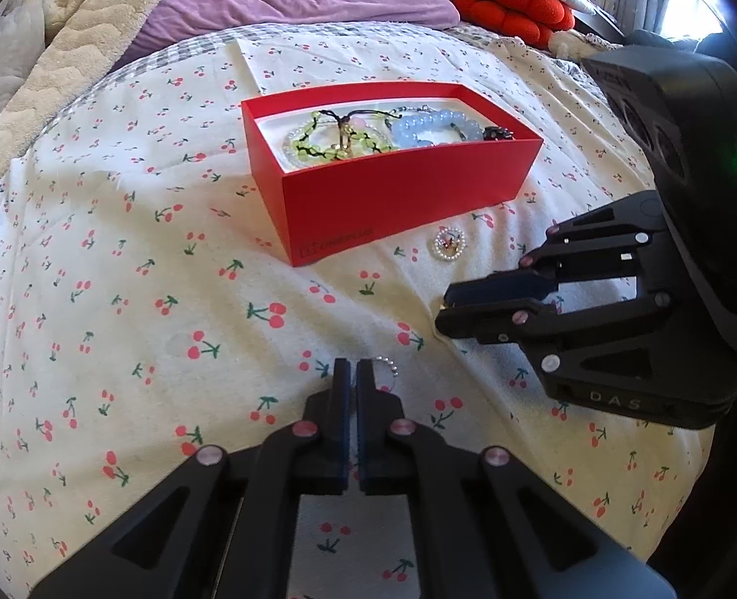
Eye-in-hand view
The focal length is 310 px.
How much distance separates the camera from the spot at (337, 172)?
[1] 0.205 m
[2] 0.116 m
2
Where along the depth axis is the red box at pixel (403, 199), counting from the camera?
[1] 0.592 m
[2] 0.150 m
[3] 0.375 m
[4] 0.237 m
2
What's the distance from my viewpoint to the bed at pixel (117, 278)?
[1] 0.129 m
[2] 0.077 m
1
How far from the camera would you say the spot at (540, 345) is?
[1] 0.103 m
[2] 0.189 m
1
Along the viewing direction, how far away is the spot at (377, 505)?
[1] 0.056 m
[2] 0.179 m
[3] 0.100 m
3
